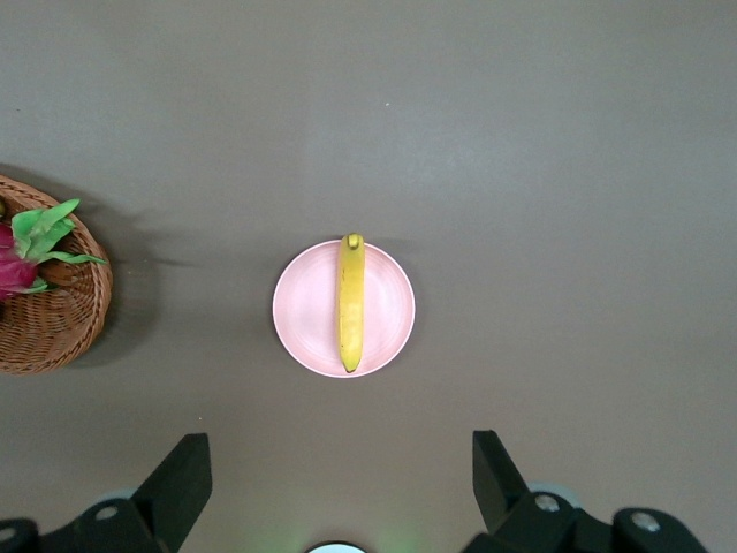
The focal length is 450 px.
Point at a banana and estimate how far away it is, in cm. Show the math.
Pixel: (351, 258)
Edge pixels: (349, 372), (351, 234)
Size in pixels = sqrt((351 - 349)^2 + (372 - 234)^2) = 138 px
True size: about 18.7 cm
Depth = focal length * true size / size in pixels = 450 * 18.7 / 138 = 61.0 cm
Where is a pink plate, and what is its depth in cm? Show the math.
Pixel: (305, 323)
Edge pixels: (273, 308), (413, 308)
Size in pixels = 413 - 273 = 140 px
True size: about 19.5 cm
Depth = focal length * true size / size in pixels = 450 * 19.5 / 140 = 62.7 cm
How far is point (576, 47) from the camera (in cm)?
58.9
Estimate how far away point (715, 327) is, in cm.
66.4
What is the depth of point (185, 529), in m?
0.128
